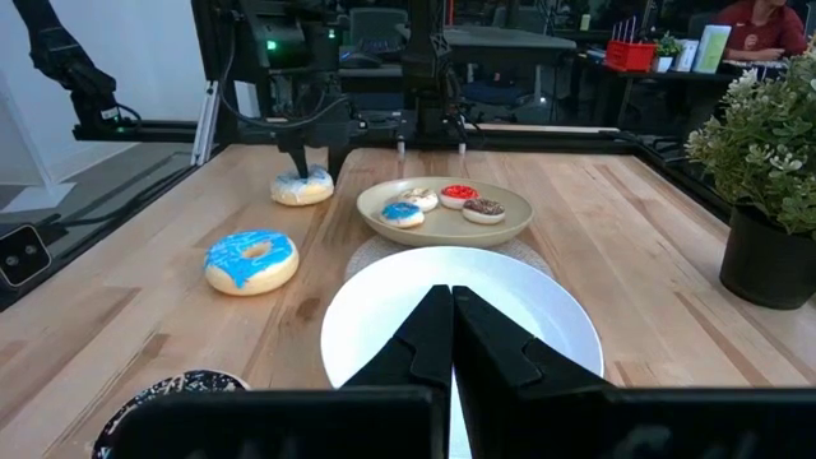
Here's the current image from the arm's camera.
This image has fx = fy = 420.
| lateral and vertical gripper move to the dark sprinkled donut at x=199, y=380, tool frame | 0.140 meters left, 0.115 meters down |
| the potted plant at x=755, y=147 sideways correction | 0.246 meters right |
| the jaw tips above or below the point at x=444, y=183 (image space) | below |
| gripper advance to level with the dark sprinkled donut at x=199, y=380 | 0.104 meters |
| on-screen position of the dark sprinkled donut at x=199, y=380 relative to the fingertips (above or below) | below |
